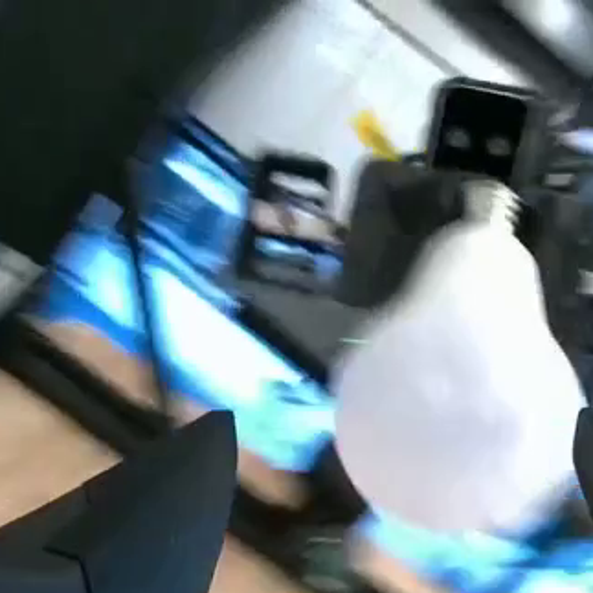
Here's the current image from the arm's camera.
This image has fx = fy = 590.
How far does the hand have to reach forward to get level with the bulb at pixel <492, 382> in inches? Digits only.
0.6

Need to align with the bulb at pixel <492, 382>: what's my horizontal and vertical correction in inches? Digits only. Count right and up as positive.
0.7, 0.1

